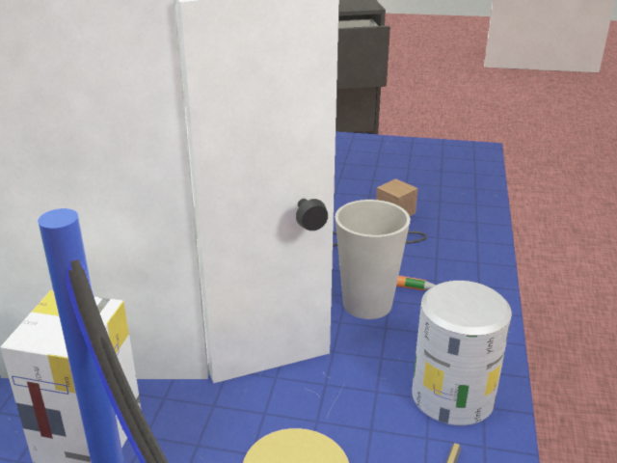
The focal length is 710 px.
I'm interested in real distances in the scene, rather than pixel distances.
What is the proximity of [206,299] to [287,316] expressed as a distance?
86 millimetres

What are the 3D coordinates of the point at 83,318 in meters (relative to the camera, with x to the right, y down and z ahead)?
(-0.114, 0.044, 0.355)

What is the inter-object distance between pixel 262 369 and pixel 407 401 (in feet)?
0.460

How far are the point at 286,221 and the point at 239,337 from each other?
0.124m

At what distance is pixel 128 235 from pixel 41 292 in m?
0.105

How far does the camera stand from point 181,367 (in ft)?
2.219

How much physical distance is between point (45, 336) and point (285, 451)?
0.727 ft

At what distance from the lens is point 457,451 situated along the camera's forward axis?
60.5 centimetres

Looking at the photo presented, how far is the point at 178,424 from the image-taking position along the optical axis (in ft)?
2.079

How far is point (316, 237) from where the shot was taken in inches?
25.12

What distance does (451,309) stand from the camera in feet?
1.978

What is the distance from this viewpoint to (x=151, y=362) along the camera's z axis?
2.208 feet

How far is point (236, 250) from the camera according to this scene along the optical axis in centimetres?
61.2

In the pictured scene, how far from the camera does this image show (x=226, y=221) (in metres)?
0.594

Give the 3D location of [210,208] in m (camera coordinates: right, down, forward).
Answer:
(-0.080, -0.019, 0.582)

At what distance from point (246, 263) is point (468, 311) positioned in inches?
7.56

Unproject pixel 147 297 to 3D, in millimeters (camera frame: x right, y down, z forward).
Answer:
(-144, 59, 634)

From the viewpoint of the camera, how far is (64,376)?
1.739ft
